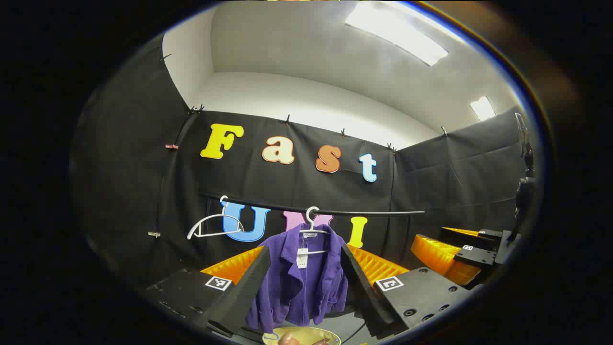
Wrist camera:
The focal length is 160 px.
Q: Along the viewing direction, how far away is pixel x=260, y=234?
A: 0.870m.
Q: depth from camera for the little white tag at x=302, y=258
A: 0.460m.
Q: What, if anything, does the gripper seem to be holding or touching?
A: There is a garment between the gripper's jaws in the view, but it isn't clear whether they are touching it.
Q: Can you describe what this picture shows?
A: A fisheye view from a gripper shows a purple garment on a white hanger, another white hanger on a thin rail, and big colourful letters on black curtains behind them.
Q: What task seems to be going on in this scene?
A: The robot seems to be handling clothing on a hanging rail, perhaps hanging it up or taking it down.
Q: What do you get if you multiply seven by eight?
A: Seven times eight is fifty-six.
